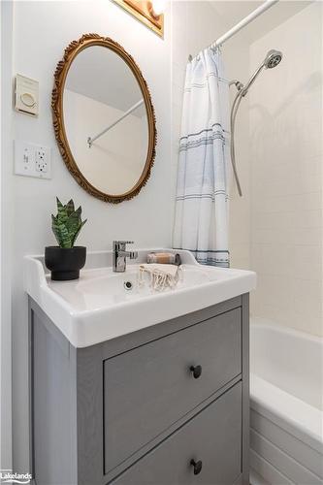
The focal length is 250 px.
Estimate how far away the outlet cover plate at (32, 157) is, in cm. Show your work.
Edges: (32, 143), (32, 177)
Physical span ≈ 11.6 cm
Span in pixels = 177 - 143 = 34 px
Distance = focal length × physical span / span in pixels = 250 × 11.6 / 34 = 85.3 cm
